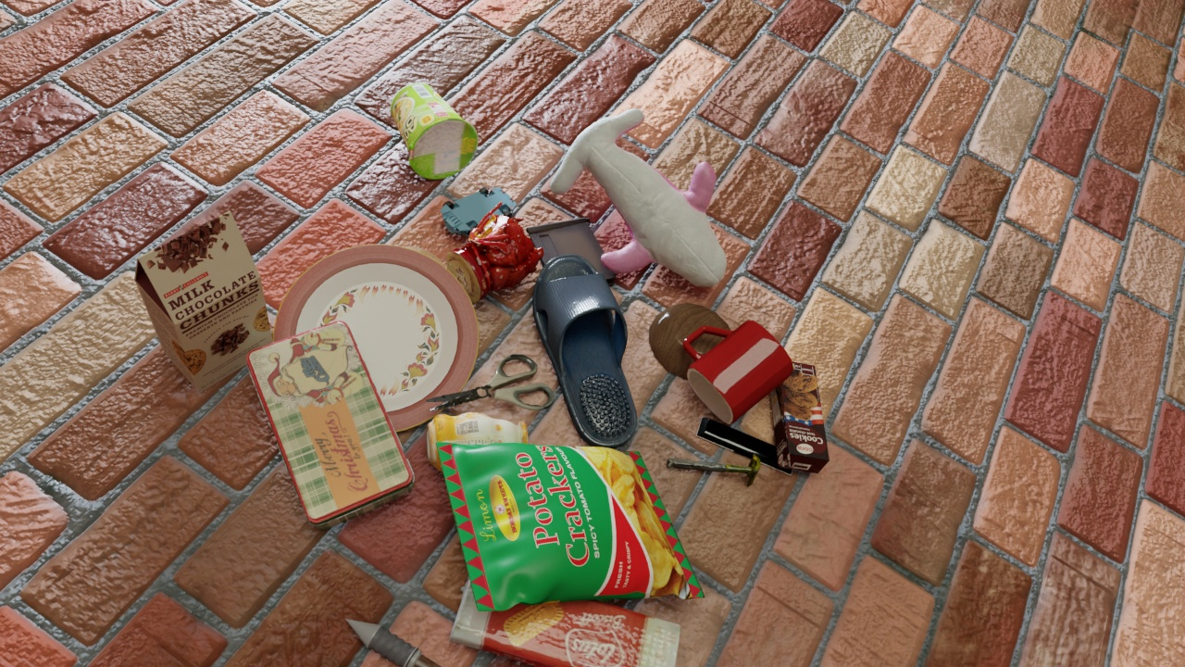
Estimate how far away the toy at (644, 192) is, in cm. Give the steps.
Edges: (548, 186), (715, 186)
Real span parallel to the image plane ≈ 22.2 cm
Apparent span = 715 - 548 = 167 px
Focal length ≈ 850 px
Distance from the camera = focal length * real span / apparent span = 850 * 22.2 / 167 = 113.0 cm
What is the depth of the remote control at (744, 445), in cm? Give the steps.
Edges: (697, 429), (791, 470)
Real span parallel to the image plane ≈ 12.4 cm
Apparent span = sqrt((791 - 697)^2 + (470 - 429)^2) = 103 px
Distance from the camera = focal length * real span / apparent span = 850 * 12.4 / 103 = 102.3 cm
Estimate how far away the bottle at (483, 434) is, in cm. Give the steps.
Edges: (427, 454), (525, 424)
Real span parallel to the image plane ≈ 11.2 cm
Apparent span = sqrt((525 - 427)^2 + (454 - 424)^2) = 102 px
Distance from the camera = focal length * real span / apparent span = 850 * 11.2 / 102 = 93.3 cm
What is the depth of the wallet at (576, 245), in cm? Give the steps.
Edges: (527, 228), (614, 277)
Real span parallel to the image plane ≈ 13.3 cm
Apparent span = sqrt((614 - 527)^2 + (277 - 228)^2) = 100 px
Distance from the camera = focal length * real span / apparent span = 850 * 13.3 / 100 = 113.0 cm
